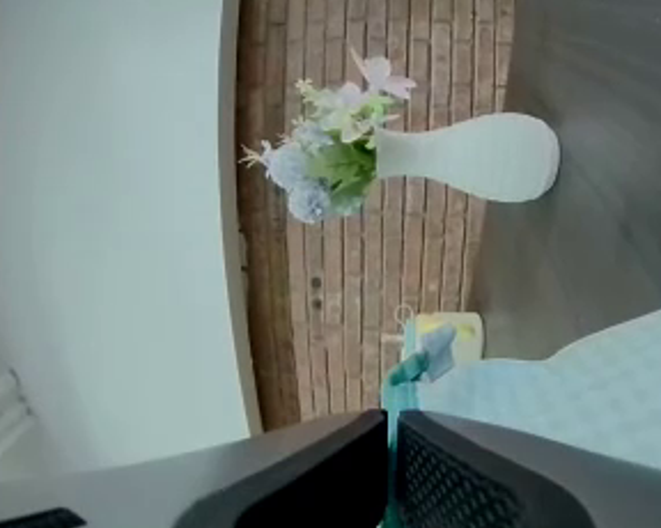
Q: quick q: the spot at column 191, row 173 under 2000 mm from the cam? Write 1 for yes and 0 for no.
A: 1
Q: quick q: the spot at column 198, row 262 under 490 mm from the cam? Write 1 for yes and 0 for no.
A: 0
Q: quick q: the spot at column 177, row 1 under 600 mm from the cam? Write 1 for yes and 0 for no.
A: 0
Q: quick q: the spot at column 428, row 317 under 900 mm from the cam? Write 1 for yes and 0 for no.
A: 1
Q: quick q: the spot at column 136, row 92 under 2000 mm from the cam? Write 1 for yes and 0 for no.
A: 1
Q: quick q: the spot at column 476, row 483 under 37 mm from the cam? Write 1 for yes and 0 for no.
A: 0
